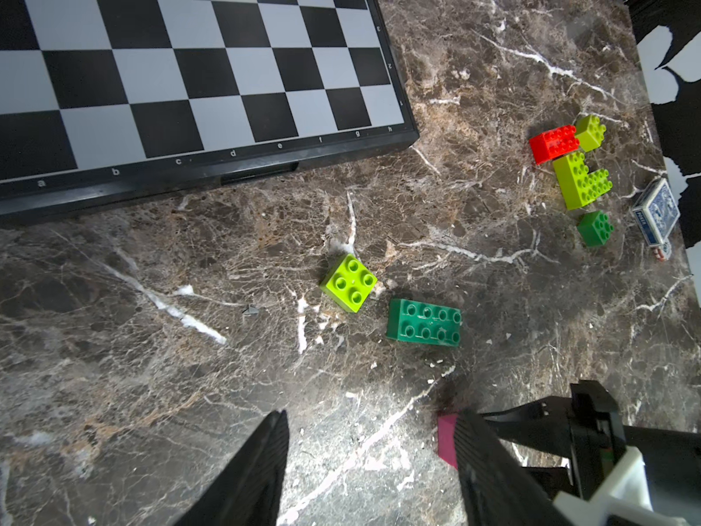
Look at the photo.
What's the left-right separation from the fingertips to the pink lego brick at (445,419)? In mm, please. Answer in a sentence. The side-to-side move that centers the gripper on the pink lego brick at (445,419) is 70 mm to the right.
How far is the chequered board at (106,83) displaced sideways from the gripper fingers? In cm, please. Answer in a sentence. Lining my fingers up with the chequered board at (106,83) takes a sideways move of 14.9 cm to the left.
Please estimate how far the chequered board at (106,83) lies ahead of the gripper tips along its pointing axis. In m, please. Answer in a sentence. Looking down the gripper's axis, the fingertips are behind the chequered board at (106,83) by 0.130 m.
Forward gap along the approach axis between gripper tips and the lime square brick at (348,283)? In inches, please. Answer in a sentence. The approach-axis offset between the TCP and the lime square brick at (348,283) is 5.1 in.
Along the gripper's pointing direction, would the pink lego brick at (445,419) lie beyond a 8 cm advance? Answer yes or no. Yes
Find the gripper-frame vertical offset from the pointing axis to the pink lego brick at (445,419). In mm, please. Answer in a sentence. In the gripper's frame, the vertical correction needed to align with the pink lego brick at (445,419) is 152 mm down.
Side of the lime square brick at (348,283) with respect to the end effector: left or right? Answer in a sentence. Measured against the claw, the lime square brick at (348,283) lies left.
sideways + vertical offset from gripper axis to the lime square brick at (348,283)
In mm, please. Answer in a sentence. In the end effector's frame, pointing the fingers straight at the lime square brick at (348,283) calls for a shift of 13 mm to the left and 33 mm down.
